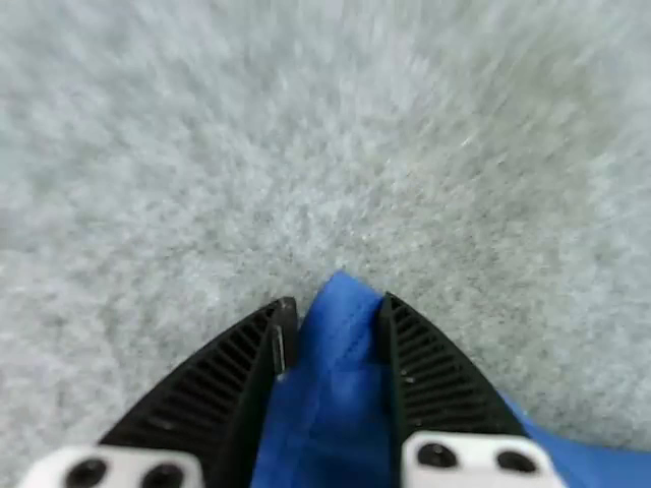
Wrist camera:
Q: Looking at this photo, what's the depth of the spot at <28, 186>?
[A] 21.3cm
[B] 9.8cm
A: [B] 9.8cm
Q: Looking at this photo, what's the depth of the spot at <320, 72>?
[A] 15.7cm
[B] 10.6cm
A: [B] 10.6cm
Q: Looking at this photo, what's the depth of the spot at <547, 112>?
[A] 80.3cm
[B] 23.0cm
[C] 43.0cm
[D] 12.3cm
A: [D] 12.3cm
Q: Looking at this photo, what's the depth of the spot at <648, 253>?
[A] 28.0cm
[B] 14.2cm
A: [B] 14.2cm
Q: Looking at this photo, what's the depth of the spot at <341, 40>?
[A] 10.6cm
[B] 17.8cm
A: [A] 10.6cm
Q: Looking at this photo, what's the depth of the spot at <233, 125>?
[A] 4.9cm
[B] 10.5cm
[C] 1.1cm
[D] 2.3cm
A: [B] 10.5cm
